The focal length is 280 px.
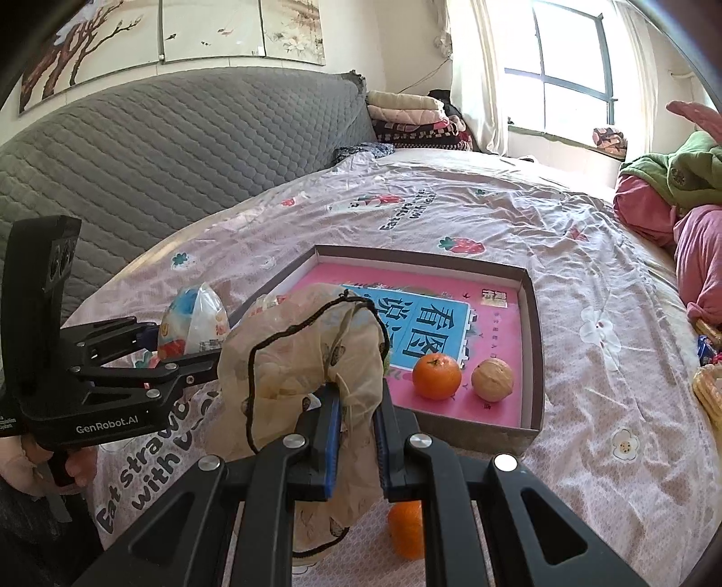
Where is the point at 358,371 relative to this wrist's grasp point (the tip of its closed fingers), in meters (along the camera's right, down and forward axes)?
(-0.001, -0.015, -0.025)

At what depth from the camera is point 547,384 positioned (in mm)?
202

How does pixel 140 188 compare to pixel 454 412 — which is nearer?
pixel 454 412

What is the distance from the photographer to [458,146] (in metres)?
1.539

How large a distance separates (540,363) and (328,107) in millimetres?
1532

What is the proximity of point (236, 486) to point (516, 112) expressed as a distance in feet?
11.711

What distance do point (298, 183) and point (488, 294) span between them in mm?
739

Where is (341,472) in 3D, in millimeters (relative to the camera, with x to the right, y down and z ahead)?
(-7, 60, 95)

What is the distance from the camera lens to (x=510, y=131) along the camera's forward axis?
6.305 feet

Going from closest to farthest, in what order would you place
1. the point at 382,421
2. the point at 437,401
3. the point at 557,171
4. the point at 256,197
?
the point at 382,421, the point at 437,401, the point at 256,197, the point at 557,171

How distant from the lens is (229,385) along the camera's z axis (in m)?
0.100

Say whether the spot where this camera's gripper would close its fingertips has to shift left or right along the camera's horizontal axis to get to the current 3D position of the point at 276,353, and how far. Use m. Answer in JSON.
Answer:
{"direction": "left", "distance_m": 0.032}

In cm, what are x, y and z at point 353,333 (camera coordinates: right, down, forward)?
(-0.2, 0.7, 11.0)

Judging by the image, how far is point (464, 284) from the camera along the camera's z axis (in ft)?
1.088

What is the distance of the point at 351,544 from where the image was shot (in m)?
0.130

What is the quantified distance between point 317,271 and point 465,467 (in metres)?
0.361

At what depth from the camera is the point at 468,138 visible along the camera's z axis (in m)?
1.861

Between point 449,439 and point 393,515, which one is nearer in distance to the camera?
point 393,515

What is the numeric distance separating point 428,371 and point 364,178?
0.762 meters

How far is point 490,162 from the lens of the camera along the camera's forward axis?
1096mm

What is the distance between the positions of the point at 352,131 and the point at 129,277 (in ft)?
4.748

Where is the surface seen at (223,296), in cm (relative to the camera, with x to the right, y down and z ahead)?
(-19.7, -2.9, 37.0)

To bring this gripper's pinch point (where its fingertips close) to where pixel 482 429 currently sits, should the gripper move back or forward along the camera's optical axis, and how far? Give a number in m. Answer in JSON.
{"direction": "forward", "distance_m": 0.027}

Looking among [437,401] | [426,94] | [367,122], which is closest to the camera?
[437,401]

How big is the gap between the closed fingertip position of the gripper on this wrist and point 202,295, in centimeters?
11.4

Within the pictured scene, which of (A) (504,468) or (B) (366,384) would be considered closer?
(A) (504,468)

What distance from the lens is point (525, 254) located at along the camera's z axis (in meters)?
0.385
